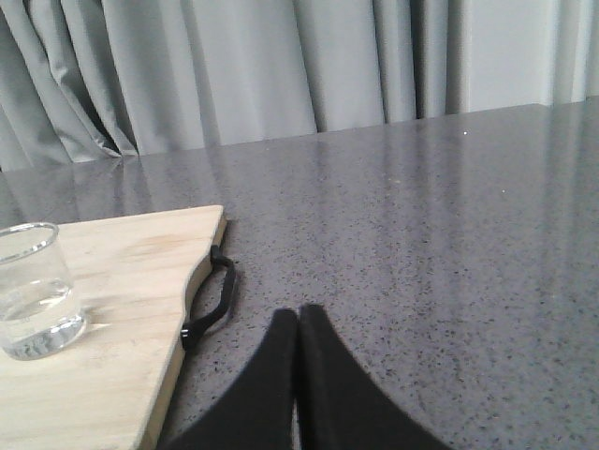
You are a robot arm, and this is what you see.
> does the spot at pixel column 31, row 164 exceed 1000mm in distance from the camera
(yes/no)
No
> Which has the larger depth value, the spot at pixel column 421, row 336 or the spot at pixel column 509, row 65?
spot at pixel column 509, row 65
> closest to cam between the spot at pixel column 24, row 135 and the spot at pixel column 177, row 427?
spot at pixel column 177, row 427
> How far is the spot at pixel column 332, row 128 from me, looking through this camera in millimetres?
754
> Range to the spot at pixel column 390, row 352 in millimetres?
243
